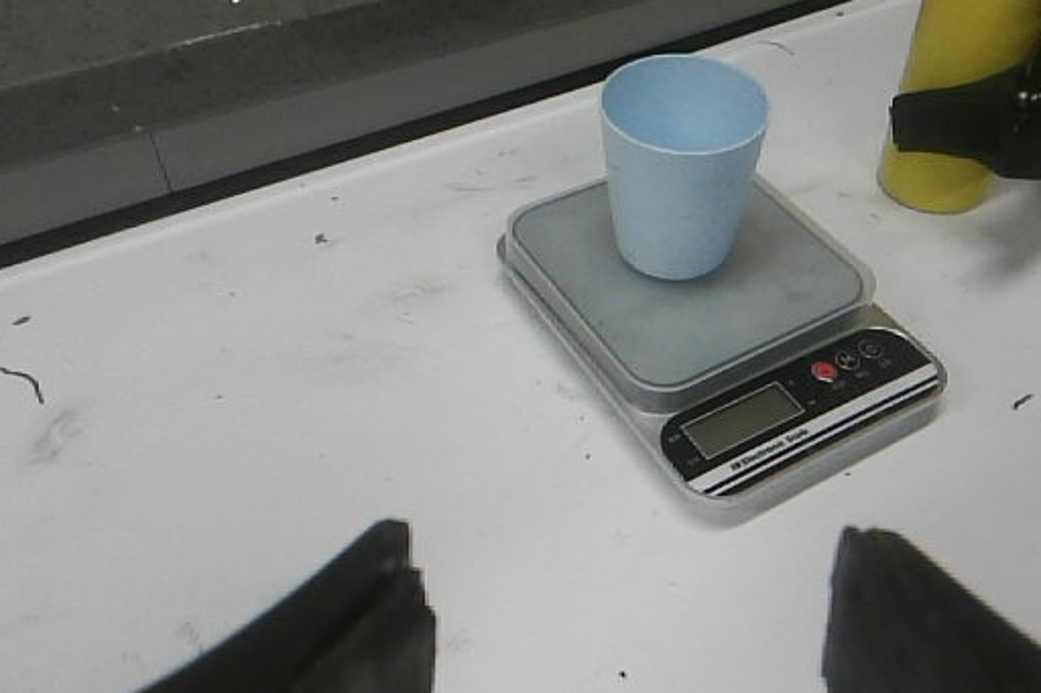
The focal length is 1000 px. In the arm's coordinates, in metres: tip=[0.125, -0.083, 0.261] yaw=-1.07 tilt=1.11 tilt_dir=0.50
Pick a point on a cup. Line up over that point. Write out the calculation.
Cup: pixel (684, 116)
Going straight down, the gripper lands: below the picture
Error right in the picture ≈ 0.025 m
Error up in the picture ≈ 0.348 m
Picture right, in the arm's axes = (cos(yaw), sin(yaw)) = (cos(-1.07), sin(-1.07)) = (0.480, -0.877)
Picture up, in the arm's axes = (-sin(yaw), cos(yaw)) = (0.877, 0.480)
Move = error right × picture right + error up × picture up = 0.025 × (0.480, -0.877) + 0.348 × (0.877, 0.480) = (0.317, 0.145) m
New position = tip + move = (0.125, -0.083) + (0.317, 0.145) = (0.442, 0.062) m
Length of the move = √(0.317² + 0.145²) = 0.349 m
Already lined up (within 0.02 m)? 0.349 ≥ 0.02, so no
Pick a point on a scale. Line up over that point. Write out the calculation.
Scale: pixel (759, 374)
Going straight down, the gripper lands: below the picture
Error right in the picture ≈ 0.061 m
Error up in the picture ≈ 0.256 m
Picture right, in the arm's axes = (cos(yaw), sin(yaw)) = (cos(-1.07), sin(-1.07)) = (0.480, -0.877)
Picture up, in the arm's axes = (-sin(yaw), cos(yaw)) = (0.877, 0.480)
Move = error right × picture right + error up × picture up = 0.061 × (0.480, -0.877) + 0.256 × (0.877, 0.480) = (0.254, 0.069) m
New position = tip + move = (0.125, -0.083) + (0.254, 0.069) = (0.379, -0.014) m
Length of the move = √(0.254² + 0.069²) = 0.263 m
Already lined up (within 0.02 m)? 0.263 ≥ 0.02, so no
